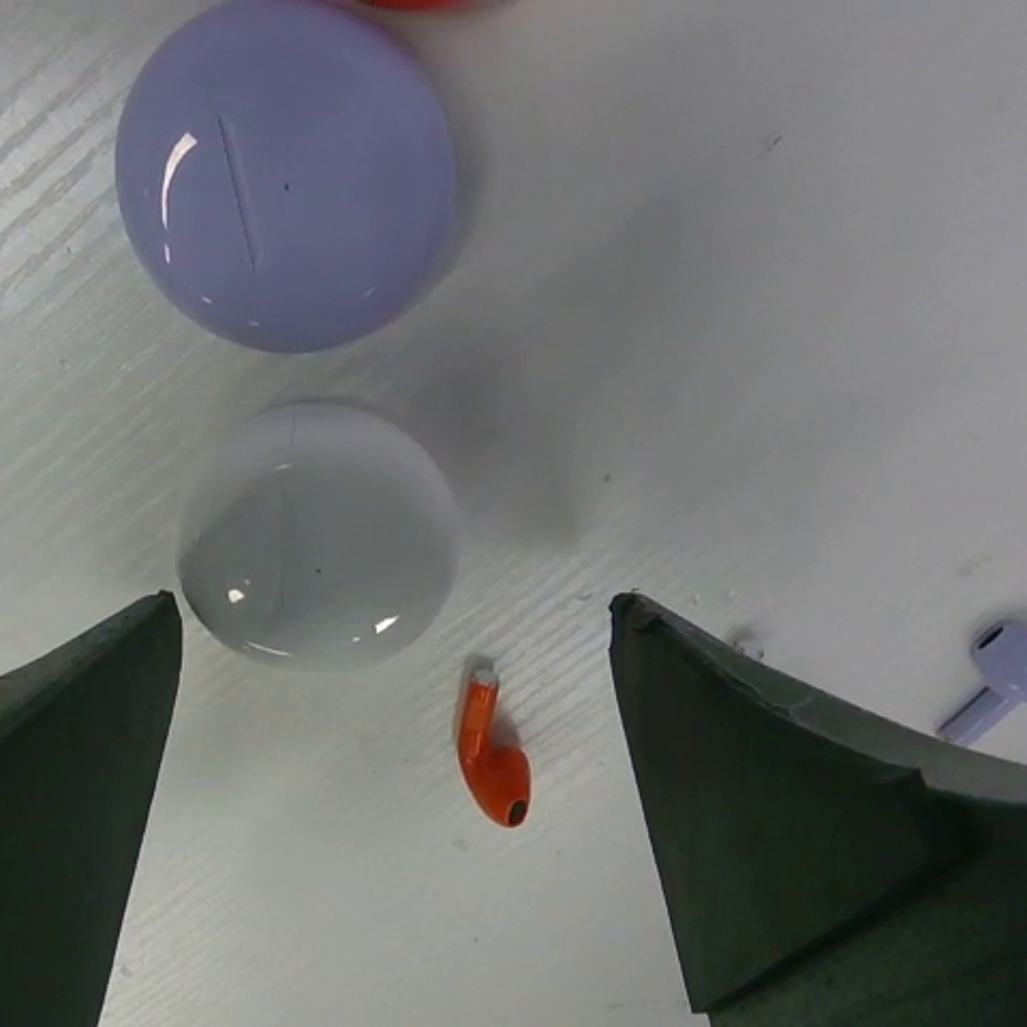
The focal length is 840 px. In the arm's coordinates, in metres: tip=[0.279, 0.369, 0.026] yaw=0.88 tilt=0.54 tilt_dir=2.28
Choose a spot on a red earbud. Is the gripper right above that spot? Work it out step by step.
Red earbud: pixel (491, 754)
Going straight down, the gripper lands at: (393, 606)
Gap right in the image: about 0.022 m
Gap up in the image: about -0.039 m
Image right, in the arm's axes = (cos(yaw), sin(yaw)) = (cos(0.88), sin(0.88)) = (0.637, 0.771)
Image up, in the arm's axes = (-sin(yaw), cos(yaw)) = (-0.771, 0.637)
Move = gap right * image right + gap up * image up = 0.022 * (0.637, 0.771) + (-0.039) * (-0.771, 0.637) = (0.044, -0.008) m
Goal = tip + move = (0.279, 0.369) + (0.044, -0.008) = (0.323, 0.361) m
Length of the move = sqrt(0.044^2 + (-0.008)^2) = 0.045 m
Lined up (within 0.02 m)? 0.045 >= 0.02, so no
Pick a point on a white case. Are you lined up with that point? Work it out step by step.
White case: pixel (319, 535)
Going straight down, the gripper lands at: (393, 606)
Gap right in the image: about -0.012 m
Gap up in the image: about 0.013 m
Image right, in the arm's axes = (cos(yaw), sin(yaw)) = (cos(0.88), sin(0.88)) = (0.637, 0.771)
Image up, in the arm's axes = (-sin(yaw), cos(yaw)) = (-0.771, 0.637)
Move = gap right * image right + gap up * image up = -0.012 * (0.637, 0.771) + 0.013 * (-0.771, 0.637) = (-0.018, -0.001) m
Goal = tip + move = (0.279, 0.369) + (-0.018, -0.001) = (0.261, 0.368) m
Length of the move = sqrt((-0.018)^2 + (-0.001)^2) = 0.018 m
Lined up (within 0.02 m)? 0.018 < 0.02, so yes
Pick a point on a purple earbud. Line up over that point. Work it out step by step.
Purple earbud: pixel (1004, 675)
Going straight down, the gripper lands at: (393, 606)
Gap right in the image: about 0.130 m
Gap up in the image: about -0.024 m
Image right, in the arm's axes = (cos(yaw), sin(yaw)) = (cos(0.88), sin(0.88)) = (0.637, 0.771)
Image up, in the arm's axes = (-sin(yaw), cos(yaw)) = (-0.771, 0.637)
Move = gap right * image right + gap up * image up = 0.130 * (0.637, 0.771) + (-0.024) * (-0.771, 0.637) = (0.101, 0.085) m
Goal = tip + move = (0.279, 0.369) + (0.101, 0.085) = (0.380, 0.454) m
Length of the move = sqrt(0.101^2 + 0.085^2) = 0.132 m
Lined up already (within 0.02 m)? 0.132 >= 0.02, so no
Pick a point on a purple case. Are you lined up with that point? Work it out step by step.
Purple case: pixel (287, 172)
Going straight down, the gripper lands at: (393, 606)
Gap right in the image: about -0.016 m
Gap up in the image: about 0.073 m
Image right, in the arm's axes = (cos(yaw), sin(yaw)) = (cos(0.88), sin(0.88)) = (0.637, 0.771)
Image up, in the arm's axes = (-sin(yaw), cos(yaw)) = (-0.771, 0.637)
Move = gap right * image right + gap up * image up = -0.016 * (0.637, 0.771) + 0.073 * (-0.771, 0.637) = (-0.066, 0.034) m
Goal = tip + move = (0.279, 0.369) + (-0.066, 0.034) = (0.213, 0.403) m
Length of the move = sqrt((-0.066)^2 + 0.034^2) = 0.074 m
Lined up (within 0.02 m)? 0.074 >= 0.02, so no
